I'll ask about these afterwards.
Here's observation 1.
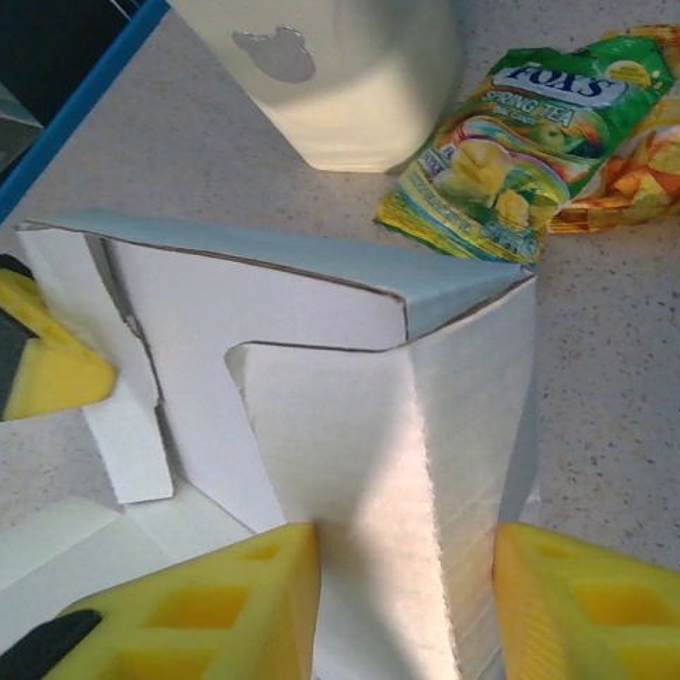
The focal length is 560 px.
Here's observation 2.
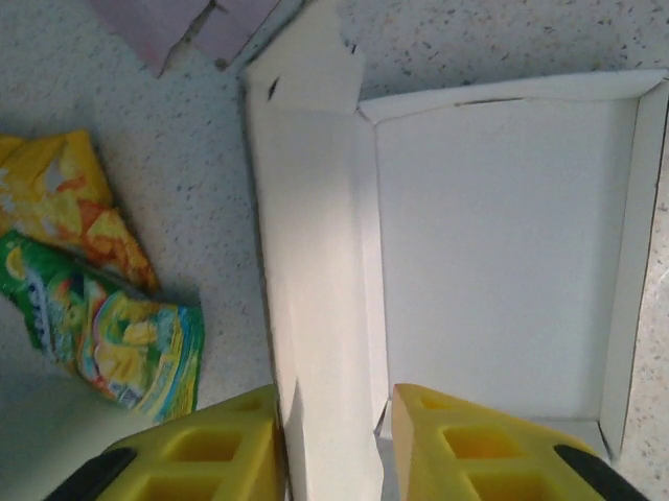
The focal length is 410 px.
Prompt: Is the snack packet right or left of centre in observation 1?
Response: Right

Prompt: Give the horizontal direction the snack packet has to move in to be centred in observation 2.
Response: Right

